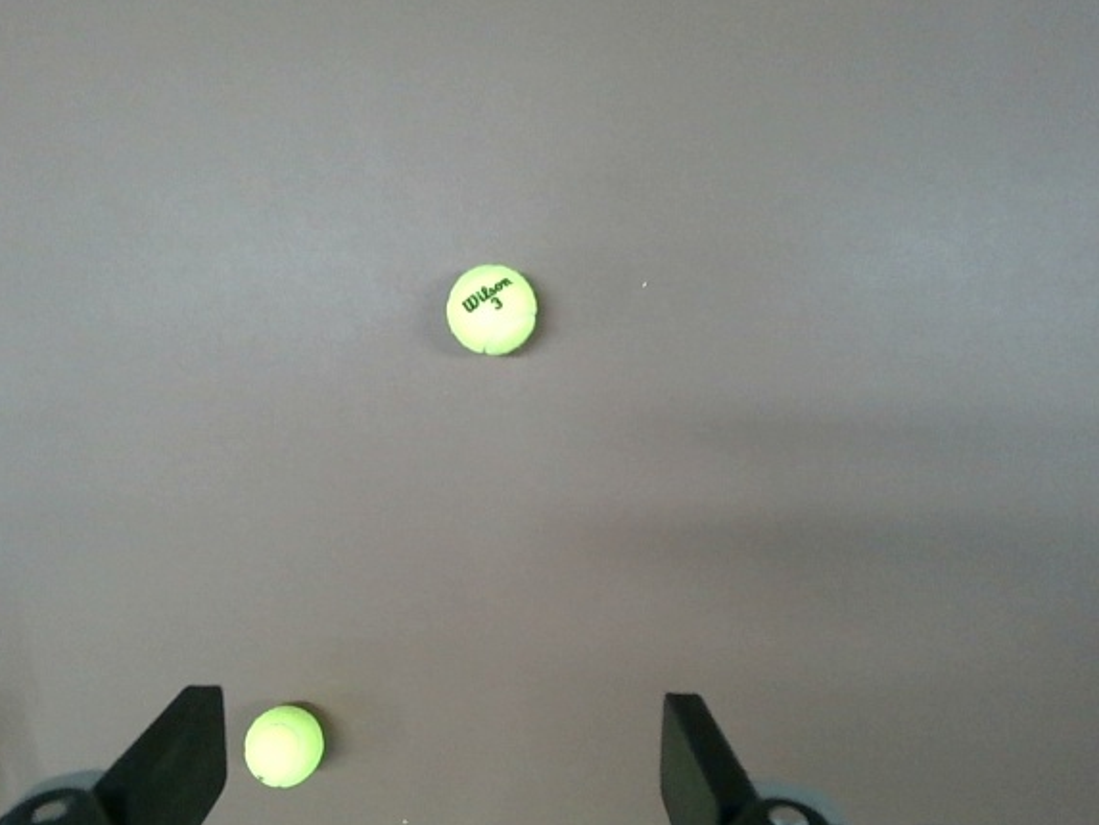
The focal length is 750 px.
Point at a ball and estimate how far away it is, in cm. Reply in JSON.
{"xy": [491, 302], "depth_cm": 55.4}
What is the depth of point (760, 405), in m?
0.606
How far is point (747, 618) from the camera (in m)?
0.635
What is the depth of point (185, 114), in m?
0.605
